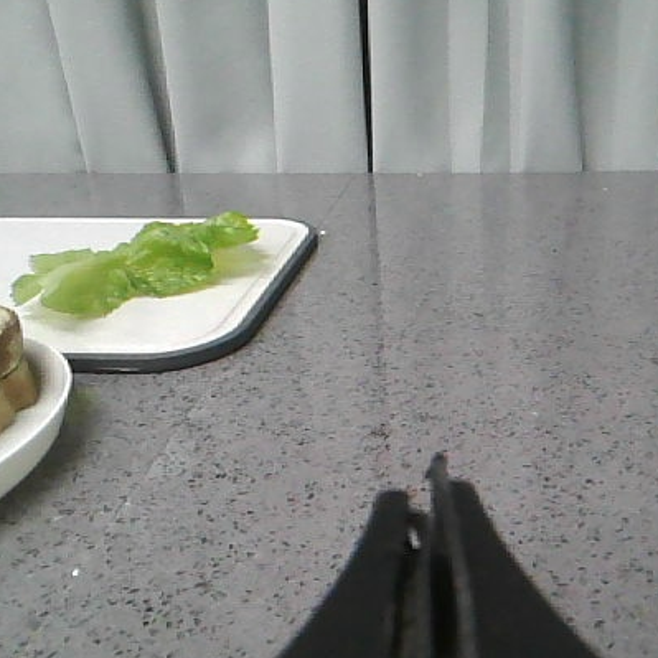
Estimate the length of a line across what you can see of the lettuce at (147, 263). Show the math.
Physical size ≈ 13.9 cm
Opposite edges: (13, 300), (257, 233)
Size in pixels = sqrt((257 - 13)^2 + (300 - 233)^2) = 253 px
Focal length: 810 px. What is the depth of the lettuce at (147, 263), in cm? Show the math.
Distance = focal length * physical size / size in pixels = 810 * 13.9 / 253 = 44.5 cm
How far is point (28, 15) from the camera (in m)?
0.753
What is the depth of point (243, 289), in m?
0.469
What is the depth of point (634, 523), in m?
0.272
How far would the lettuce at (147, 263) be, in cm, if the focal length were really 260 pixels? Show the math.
Distance = focal length * physical size / size in pixels = 260 * 13.9 / 253 = 14.3 cm
